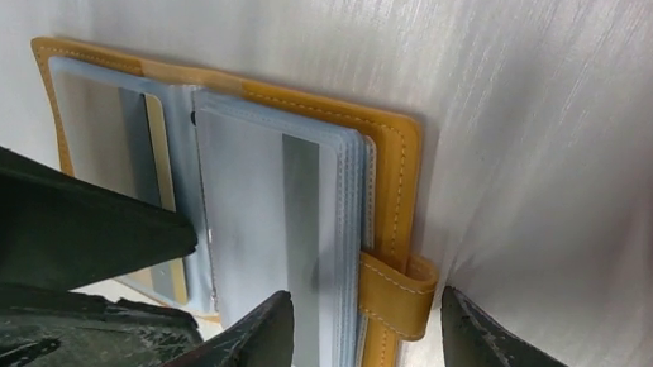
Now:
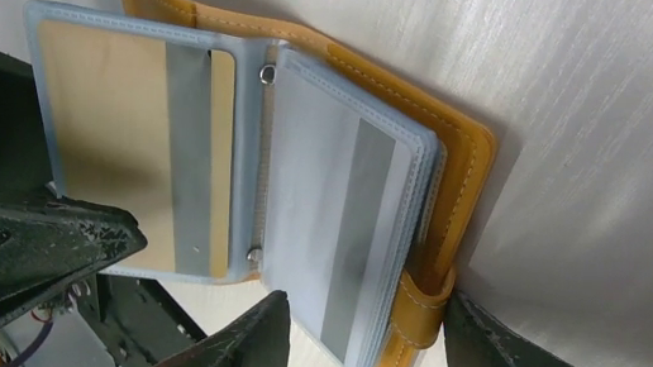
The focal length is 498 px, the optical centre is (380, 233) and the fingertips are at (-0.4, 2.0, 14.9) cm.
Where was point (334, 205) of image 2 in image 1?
[277, 224]
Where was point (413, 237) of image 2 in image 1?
[360, 234]
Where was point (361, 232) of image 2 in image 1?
[308, 239]
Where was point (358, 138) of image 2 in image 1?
[284, 153]
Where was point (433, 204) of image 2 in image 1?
[373, 198]
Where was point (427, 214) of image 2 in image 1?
[369, 210]
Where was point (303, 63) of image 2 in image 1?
[218, 101]
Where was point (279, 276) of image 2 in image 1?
[234, 307]
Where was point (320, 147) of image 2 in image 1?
[250, 171]
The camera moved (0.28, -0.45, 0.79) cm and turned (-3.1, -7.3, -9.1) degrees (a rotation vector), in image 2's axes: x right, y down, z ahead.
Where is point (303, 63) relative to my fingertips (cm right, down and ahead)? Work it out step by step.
In image 1: (218, 101)
Lens distortion: small
With the camera's turn undone = (218, 101) rotated by (3.1, 7.3, 9.1) degrees = (308, 57)
Shift in y = 57 - 63 = -6 px, too small to triangulate
Depth by eye ≈ 13.7 cm
Right of the camera = (x - centre x) × depth / focal length = (303 - 380) × 13.7 / 498 = -2.1 cm
Down from the camera = (y - centre y) × depth / focal length = (63 - 233) × 13.7 / 498 = -4.7 cm
From the fingertips = (right, down, depth) - fingertips = (-2.1, -4.7, 13.7) - (-0.4, 2.0, 14.9) = (-1.7, -6.7, -1.2) cm
Between the fingers? no
